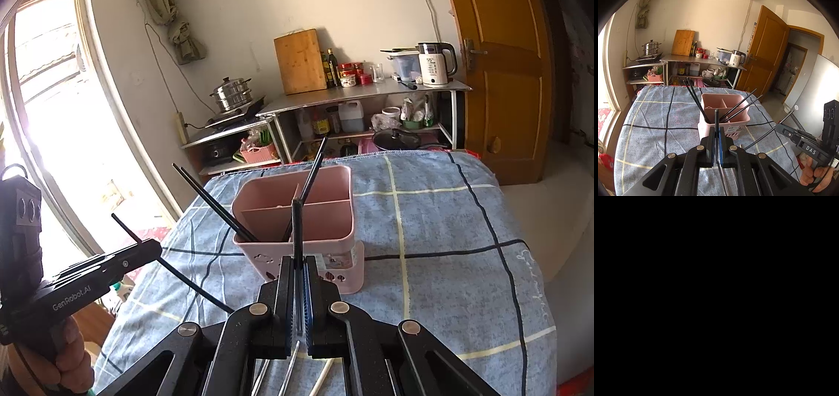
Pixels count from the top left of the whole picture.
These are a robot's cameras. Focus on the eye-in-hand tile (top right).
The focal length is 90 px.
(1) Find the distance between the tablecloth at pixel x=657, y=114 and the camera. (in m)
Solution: Around 0.33 m.
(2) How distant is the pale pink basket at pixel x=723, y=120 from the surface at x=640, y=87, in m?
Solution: Around 1.56 m.
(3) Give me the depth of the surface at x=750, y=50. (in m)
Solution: Around 1.18 m.
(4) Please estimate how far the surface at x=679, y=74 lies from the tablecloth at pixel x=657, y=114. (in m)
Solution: Around 1.25 m.
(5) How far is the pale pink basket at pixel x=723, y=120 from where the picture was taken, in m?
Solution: Around 0.28 m.
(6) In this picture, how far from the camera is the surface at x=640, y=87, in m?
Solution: Around 1.11 m.
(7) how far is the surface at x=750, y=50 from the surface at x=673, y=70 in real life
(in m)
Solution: Around 1.26 m.
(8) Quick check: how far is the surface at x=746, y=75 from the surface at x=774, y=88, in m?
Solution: Around 2.29 m.
